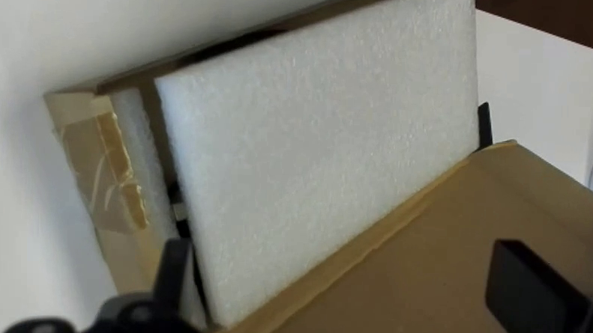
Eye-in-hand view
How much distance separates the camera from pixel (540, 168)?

395 mm

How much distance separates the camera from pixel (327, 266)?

286 mm

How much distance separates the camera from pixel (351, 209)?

289 mm

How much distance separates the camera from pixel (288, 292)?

267 mm

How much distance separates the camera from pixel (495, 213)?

354 mm

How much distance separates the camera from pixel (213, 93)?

207 mm

